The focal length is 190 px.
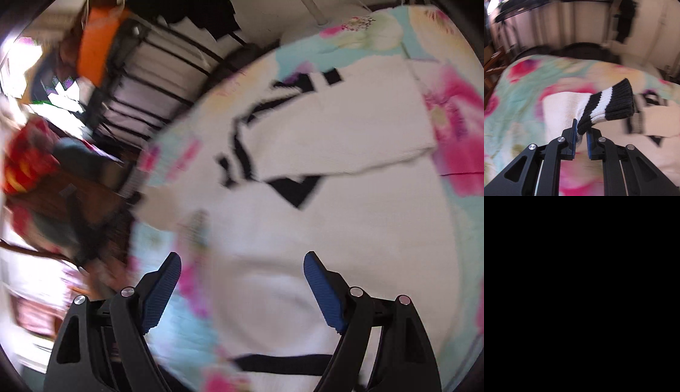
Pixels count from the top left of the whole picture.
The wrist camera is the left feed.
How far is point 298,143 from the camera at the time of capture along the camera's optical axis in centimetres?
24.2

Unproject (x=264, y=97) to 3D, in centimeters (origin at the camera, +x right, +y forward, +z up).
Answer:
(3.6, 27.2, 18.1)

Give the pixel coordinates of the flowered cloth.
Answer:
(454, 145)

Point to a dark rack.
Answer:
(145, 84)

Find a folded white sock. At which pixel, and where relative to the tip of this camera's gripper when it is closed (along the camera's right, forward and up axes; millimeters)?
[333, 126], offset (117, 79, 139)

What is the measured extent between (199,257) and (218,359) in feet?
0.668

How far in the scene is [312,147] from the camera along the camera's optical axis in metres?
0.227

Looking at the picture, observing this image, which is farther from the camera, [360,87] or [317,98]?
[317,98]

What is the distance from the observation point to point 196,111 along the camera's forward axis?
46.4cm

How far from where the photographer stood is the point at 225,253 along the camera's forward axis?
28.9 centimetres

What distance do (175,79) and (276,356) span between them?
1174mm

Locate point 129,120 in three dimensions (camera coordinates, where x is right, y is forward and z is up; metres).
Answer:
(-0.705, 0.915, 0.532)

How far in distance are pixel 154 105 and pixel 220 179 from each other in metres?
1.068

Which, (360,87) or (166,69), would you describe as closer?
(360,87)

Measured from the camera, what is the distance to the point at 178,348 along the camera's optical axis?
0.330 metres

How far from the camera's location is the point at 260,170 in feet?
0.913

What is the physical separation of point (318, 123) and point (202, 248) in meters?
0.289

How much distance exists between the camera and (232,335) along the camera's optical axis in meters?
0.241

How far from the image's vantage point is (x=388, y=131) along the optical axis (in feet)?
0.502

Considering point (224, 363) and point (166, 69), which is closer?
point (224, 363)
